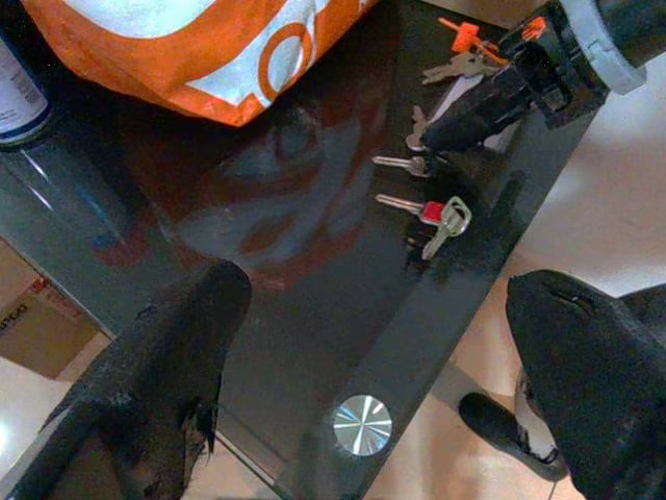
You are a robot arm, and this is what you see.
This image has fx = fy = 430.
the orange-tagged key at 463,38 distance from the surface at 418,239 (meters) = 0.20
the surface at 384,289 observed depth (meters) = 0.26
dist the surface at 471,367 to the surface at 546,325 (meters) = 0.78
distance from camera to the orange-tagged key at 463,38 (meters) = 0.36
